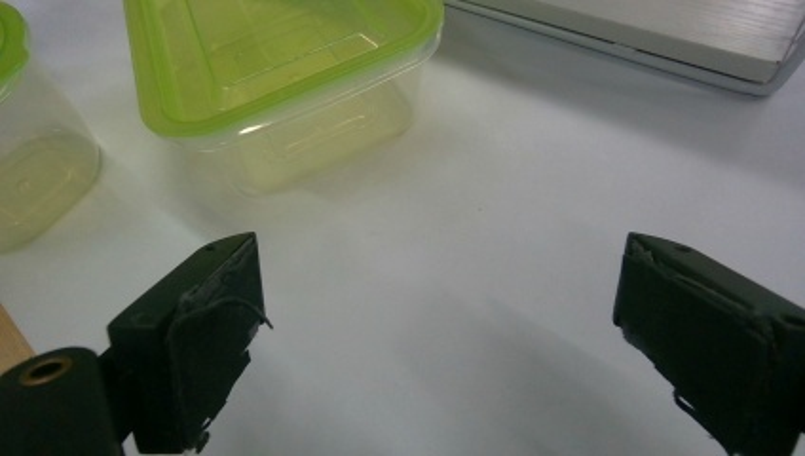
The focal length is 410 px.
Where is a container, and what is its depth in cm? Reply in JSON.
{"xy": [242, 90], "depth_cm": 21.5}
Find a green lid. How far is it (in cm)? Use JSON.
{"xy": [230, 57], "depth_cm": 23.1}
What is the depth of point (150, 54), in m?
0.156
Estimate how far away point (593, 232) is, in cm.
14.7
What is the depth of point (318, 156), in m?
0.184
